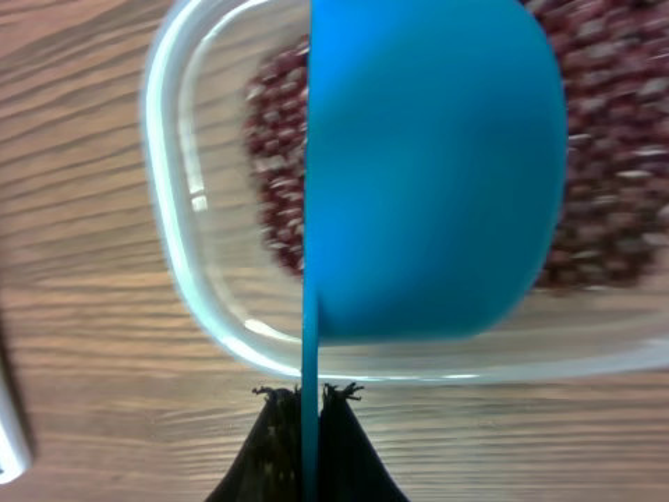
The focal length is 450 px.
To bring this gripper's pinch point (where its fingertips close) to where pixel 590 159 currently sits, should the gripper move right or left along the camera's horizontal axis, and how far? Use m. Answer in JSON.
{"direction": "right", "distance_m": 0.082}

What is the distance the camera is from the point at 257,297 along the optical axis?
0.20 metres

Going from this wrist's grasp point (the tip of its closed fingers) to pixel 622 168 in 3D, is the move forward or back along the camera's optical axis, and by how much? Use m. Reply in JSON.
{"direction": "forward", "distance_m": 0.045}

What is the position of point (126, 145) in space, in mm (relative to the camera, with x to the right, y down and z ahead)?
(-93, -47, 198)

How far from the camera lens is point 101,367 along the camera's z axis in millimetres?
227

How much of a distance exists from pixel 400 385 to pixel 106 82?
18.6cm

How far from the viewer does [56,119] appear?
200 mm

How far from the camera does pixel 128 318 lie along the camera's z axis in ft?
0.71

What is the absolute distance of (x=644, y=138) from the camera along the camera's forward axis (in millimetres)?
137

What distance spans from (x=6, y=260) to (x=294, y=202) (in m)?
0.16

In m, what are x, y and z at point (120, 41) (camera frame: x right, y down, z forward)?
(-0.091, -0.089, 0.188)

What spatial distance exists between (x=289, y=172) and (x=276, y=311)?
0.232 feet

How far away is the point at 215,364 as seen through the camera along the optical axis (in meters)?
0.22

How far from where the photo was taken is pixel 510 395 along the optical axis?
197mm

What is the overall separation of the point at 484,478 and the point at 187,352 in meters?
0.15

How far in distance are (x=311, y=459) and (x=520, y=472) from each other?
176 mm

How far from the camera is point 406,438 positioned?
210 mm

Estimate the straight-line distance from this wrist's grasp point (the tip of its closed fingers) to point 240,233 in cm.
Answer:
11.6

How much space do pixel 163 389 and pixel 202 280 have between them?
0.12 m

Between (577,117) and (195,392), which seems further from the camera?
(195,392)

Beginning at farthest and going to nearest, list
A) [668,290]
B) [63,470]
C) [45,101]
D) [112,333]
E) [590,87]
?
[63,470], [112,333], [45,101], [668,290], [590,87]

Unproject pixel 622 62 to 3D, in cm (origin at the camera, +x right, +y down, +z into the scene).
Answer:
(8.4, -5.5, 13.3)

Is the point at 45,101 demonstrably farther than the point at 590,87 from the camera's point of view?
Yes

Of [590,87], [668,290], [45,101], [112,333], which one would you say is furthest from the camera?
[112,333]

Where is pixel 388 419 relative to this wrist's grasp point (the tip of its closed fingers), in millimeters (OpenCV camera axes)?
(28, 43, 114)

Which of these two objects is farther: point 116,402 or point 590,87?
point 116,402

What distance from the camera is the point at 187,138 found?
125 mm
